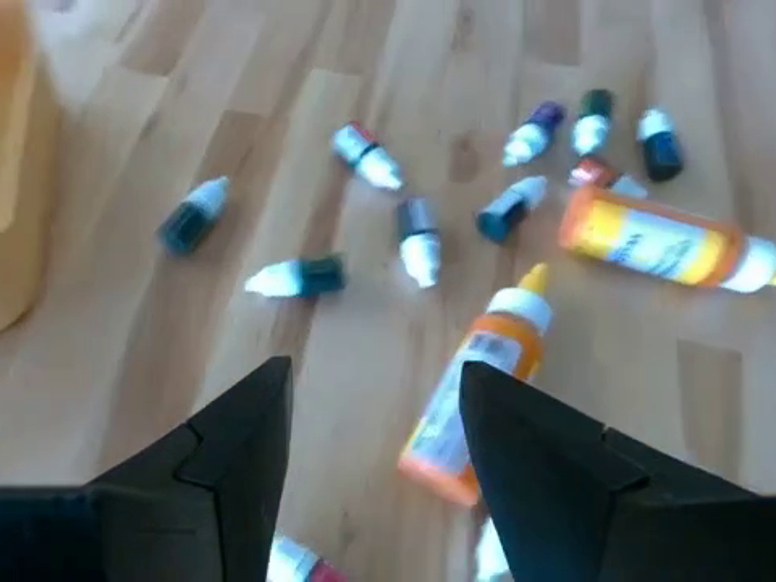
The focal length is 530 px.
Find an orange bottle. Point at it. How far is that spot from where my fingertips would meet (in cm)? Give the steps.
Where the fingertips would meet: pixel (386, 389), depth ≈ 11.0 cm
Orange bottle: pixel (642, 235), depth ≈ 25.9 cm
Ahead = object depth - fingertip depth = 25.9 - 11.0 = 14.9 cm
Right of the fingertips ≈ 14.1 cm
Down from the fingertips ≈ -5.0 cm
Total distance = √(ahead² + right² + down²) = √(14.9² + 14.1² + (-5.0)²) = 21.1 cm
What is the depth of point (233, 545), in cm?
6.5
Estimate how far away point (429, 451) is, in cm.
20.9
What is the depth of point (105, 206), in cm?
29.8
